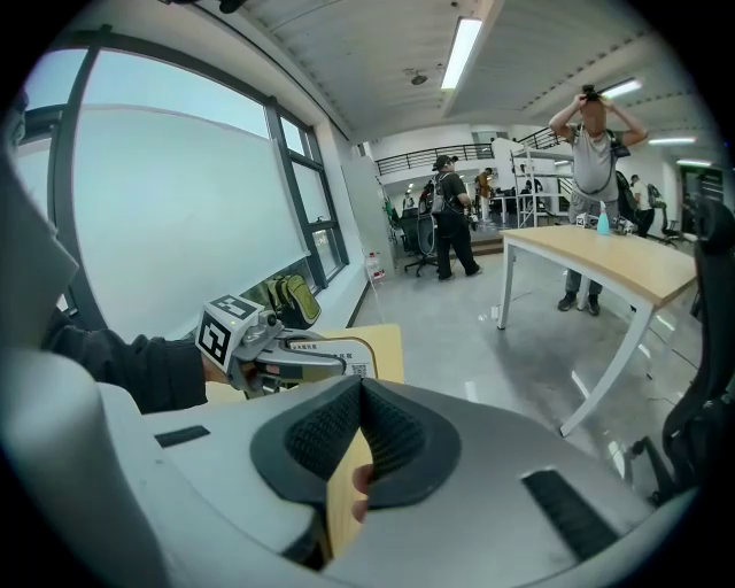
[request] Please determine whether point (464, 219) is closer to the camera than the stand at (348, 369). Write 1 for yes and 0 for no.
[reply] 0
[request] Please determine whether point (492, 234) is closer to the camera than point (494, 307). Write 1 for yes and 0 for no.
[reply] 0
[request] Please determine whether point (345, 208) is closer to the camera than point (446, 176). Write 1 for yes and 0 for no.
[reply] 0
[request] Please determine whether point (440, 314) is closer to the camera than point (338, 206). Write 1 for yes and 0 for no.
[reply] 1
